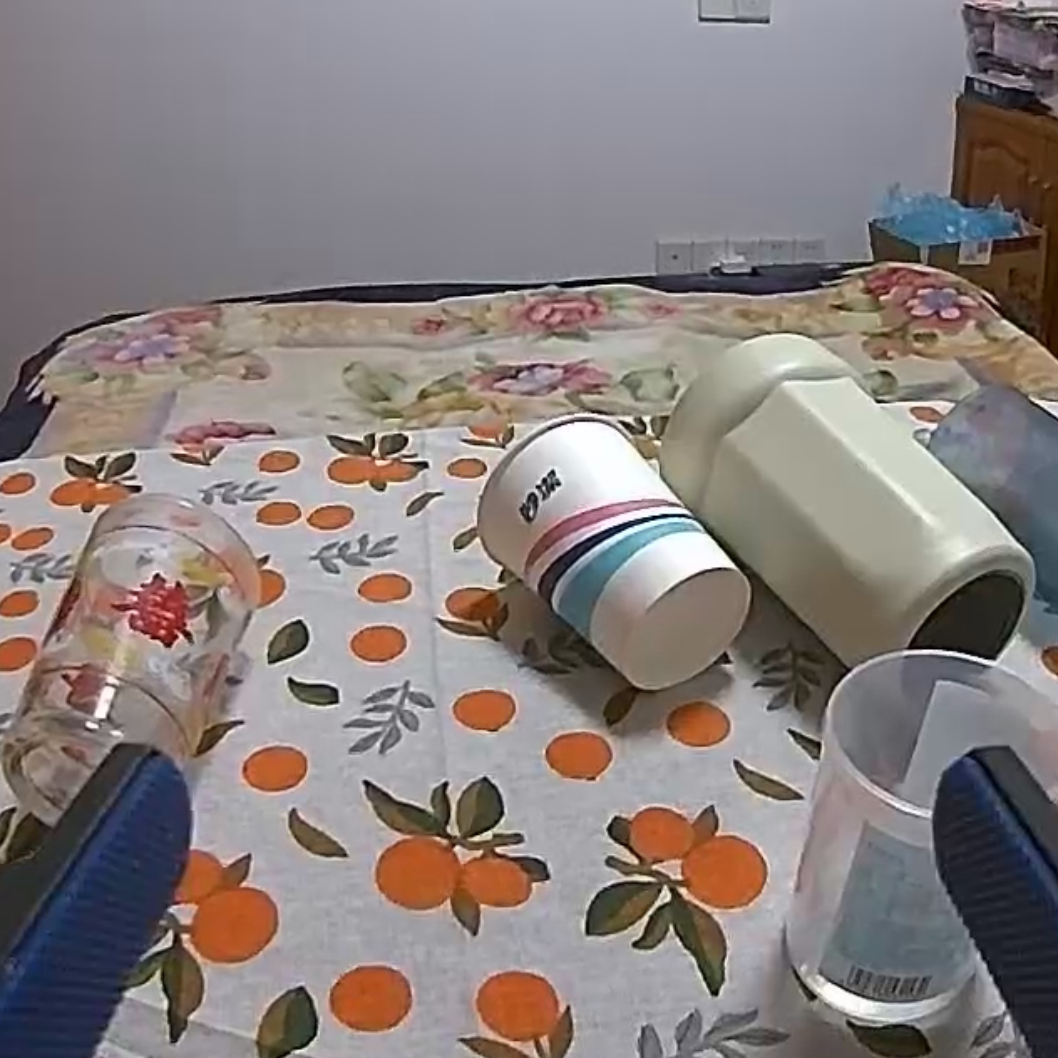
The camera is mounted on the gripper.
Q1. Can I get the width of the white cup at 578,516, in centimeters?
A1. 5.7

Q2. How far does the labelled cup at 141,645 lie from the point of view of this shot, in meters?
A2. 0.276

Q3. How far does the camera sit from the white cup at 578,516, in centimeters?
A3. 34.4

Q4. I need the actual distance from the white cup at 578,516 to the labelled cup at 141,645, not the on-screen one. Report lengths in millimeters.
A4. 148

